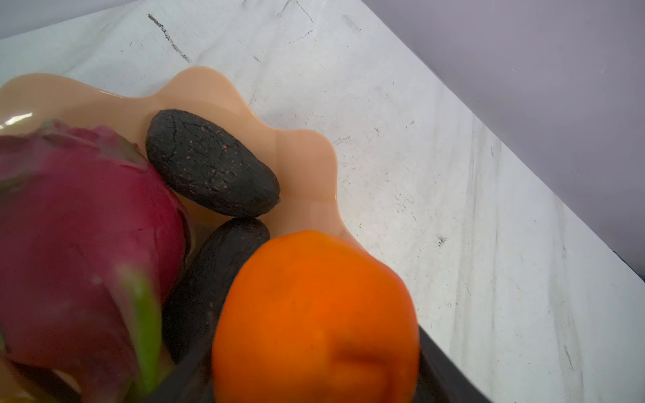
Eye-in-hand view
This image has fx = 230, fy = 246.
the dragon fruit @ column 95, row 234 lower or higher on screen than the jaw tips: higher
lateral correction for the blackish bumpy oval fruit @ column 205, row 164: left
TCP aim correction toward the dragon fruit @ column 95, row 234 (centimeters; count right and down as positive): [-9.1, -3.4]
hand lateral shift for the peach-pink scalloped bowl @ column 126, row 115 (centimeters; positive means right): -12.6
